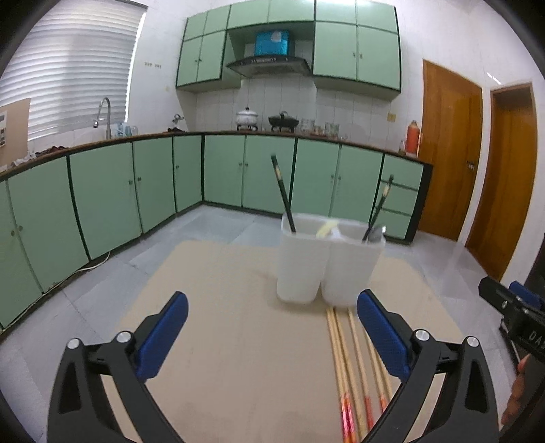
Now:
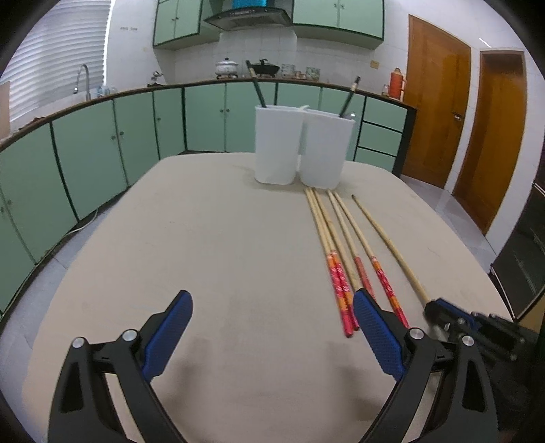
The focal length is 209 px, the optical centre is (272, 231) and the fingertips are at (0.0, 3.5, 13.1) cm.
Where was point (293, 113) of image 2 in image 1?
[321, 242]
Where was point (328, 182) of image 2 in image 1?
[350, 300]
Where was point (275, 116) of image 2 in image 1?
[302, 244]
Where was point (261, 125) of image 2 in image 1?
[288, 250]
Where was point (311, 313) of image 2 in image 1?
out of view
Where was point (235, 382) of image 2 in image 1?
out of view
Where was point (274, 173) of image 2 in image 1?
[297, 294]
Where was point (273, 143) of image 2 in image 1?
[299, 267]
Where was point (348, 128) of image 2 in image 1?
[375, 256]
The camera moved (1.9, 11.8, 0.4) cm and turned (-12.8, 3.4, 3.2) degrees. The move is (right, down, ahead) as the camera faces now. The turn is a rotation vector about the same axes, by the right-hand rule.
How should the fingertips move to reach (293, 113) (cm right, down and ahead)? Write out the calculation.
Match in image 1: (321, 242)
Lens distortion: too large to triangulate
Depth ≈ 26.1 cm
Right of the camera ≈ 3.0 cm
Down from the camera ≈ -16.7 cm
Offset = (right, down, depth) - fingertips = (3.0, -16.7, 26.1) - (0.0, 3.5, 13.1) = (3.0, -20.2, 13.0) cm
Would the fingertips close on that exact spot? no
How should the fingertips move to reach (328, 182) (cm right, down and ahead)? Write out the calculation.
Match in image 1: (350, 300)
Lens distortion: too large to triangulate
Depth ≈ 33.3 cm
Right of the camera ≈ 9.4 cm
Down from the camera ≈ -8.2 cm
Offset = (right, down, depth) - fingertips = (9.4, -8.2, 33.3) - (0.0, 3.5, 13.1) = (9.4, -11.7, 20.2) cm
Would the fingertips close on that exact spot? no
